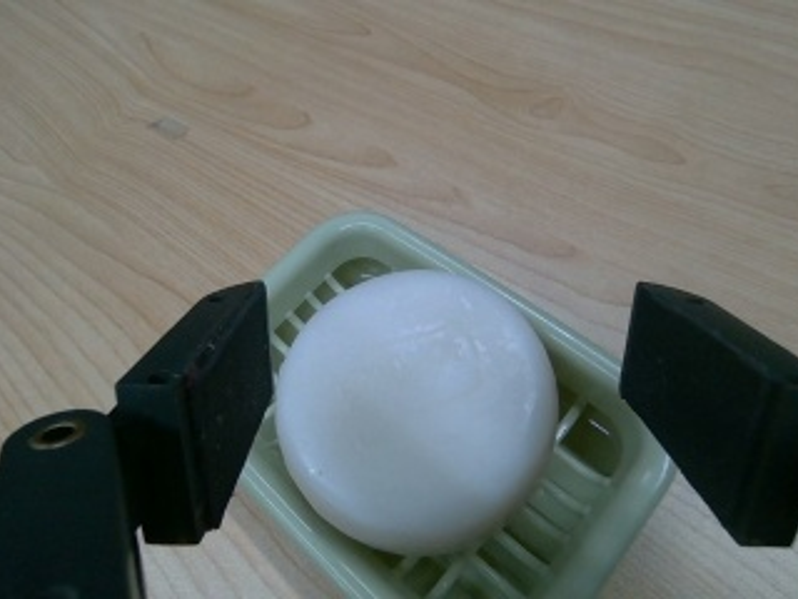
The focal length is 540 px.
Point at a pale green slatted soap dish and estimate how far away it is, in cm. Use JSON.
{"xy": [549, 555], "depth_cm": 12.7}
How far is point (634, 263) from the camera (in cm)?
18.5
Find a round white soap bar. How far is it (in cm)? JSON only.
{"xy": [417, 395], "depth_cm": 12.0}
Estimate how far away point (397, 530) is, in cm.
11.0
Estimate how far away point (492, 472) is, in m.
0.11
